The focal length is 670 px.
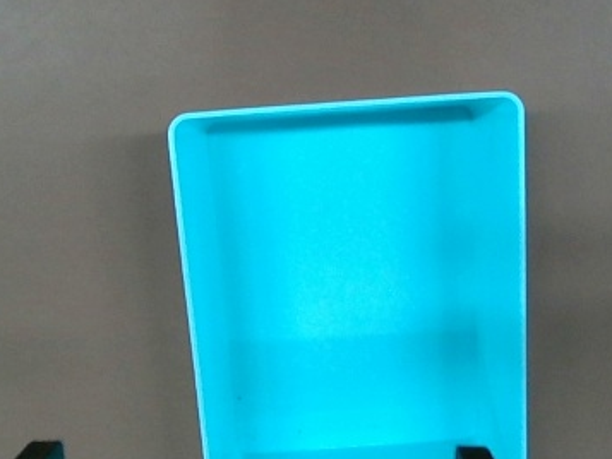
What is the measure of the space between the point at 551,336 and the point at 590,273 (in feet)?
0.21

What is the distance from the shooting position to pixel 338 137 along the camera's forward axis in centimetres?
53.2

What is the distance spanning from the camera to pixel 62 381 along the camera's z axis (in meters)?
0.57

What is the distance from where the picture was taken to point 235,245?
54.8 cm

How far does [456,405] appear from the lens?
574 millimetres

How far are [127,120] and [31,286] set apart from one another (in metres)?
0.16

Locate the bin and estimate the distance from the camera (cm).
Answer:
[348, 107], 46.6 cm

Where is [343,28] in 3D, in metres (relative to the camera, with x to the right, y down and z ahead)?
(0.030, -0.158, 0.517)

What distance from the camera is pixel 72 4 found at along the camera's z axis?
515 millimetres

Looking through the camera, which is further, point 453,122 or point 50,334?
point 50,334

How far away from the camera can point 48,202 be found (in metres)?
0.55

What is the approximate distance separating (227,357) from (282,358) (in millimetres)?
47

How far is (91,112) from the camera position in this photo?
53.1 cm

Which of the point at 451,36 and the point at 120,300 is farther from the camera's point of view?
the point at 120,300

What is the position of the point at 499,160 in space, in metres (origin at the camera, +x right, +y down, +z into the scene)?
(0.142, -0.051, 0.485)

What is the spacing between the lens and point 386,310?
0.56m

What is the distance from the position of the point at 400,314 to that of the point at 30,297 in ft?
1.02
